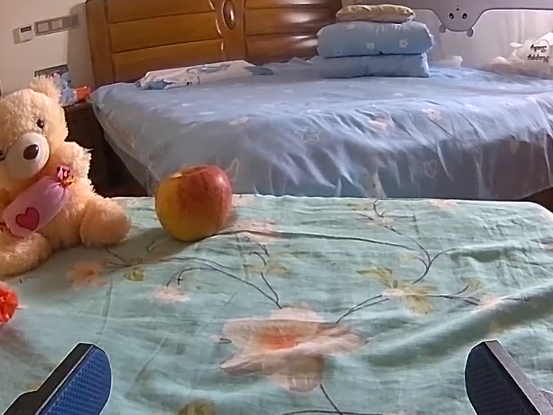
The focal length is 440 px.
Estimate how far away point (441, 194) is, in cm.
80.4
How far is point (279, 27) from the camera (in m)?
2.707
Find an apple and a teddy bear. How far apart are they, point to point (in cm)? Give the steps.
Apple: pixel (192, 198), depth: about 47.1 cm
Teddy bear: pixel (40, 201), depth: about 43.1 cm
Difference in the image plane: about 17.0 cm
Depth difference = 47.1 - 43.1 = 4.0 cm
Straight-line distance = sqrt(difference in the image plane^2 + depth difference^2) = sqrt(17.0^2 + 4.0^2) = 17.5 cm
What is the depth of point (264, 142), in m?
0.703
